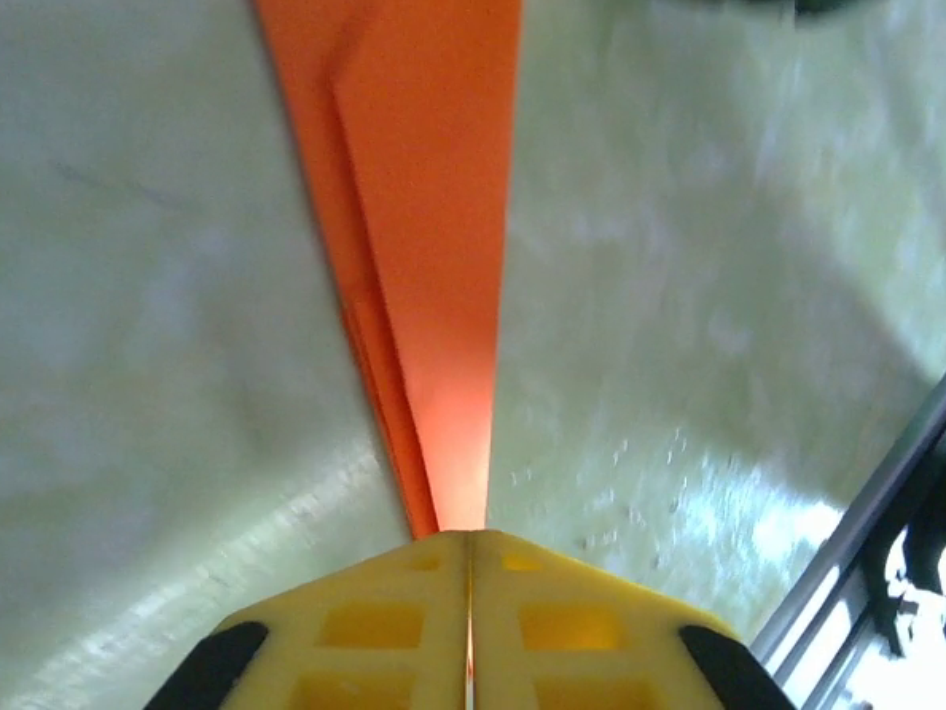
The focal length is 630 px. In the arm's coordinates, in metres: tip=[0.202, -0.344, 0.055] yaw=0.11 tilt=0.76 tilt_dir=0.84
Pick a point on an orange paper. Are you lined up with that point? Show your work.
Orange paper: at (390, 40)
Spot straight below the gripper: (348, 460)
Error right in the image ≈ 0.008 m
Error up in the image ≈ 0.090 m
Image right, in the arm's axes = (cos(yaw), sin(yaw)) = (cos(0.11), sin(0.11)) = (0.994, 0.110)
Image up, in the arm's axes = (-sin(yaw), cos(yaw)) = (-0.110, 0.994)
Move = error right × image right + error up × image up = 0.008 × (0.994, 0.110) + 0.090 × (-0.110, 0.994) = (-0.002, 0.090) m
Target = tip + move = (0.202, -0.344) + (-0.002, 0.090) = (0.200, -0.254) m
Length of the move = √((-0.002)² + 0.090²) = 0.090 m
Lined up (within 0.02 m)? 0.090 ≥ 0.02, so no
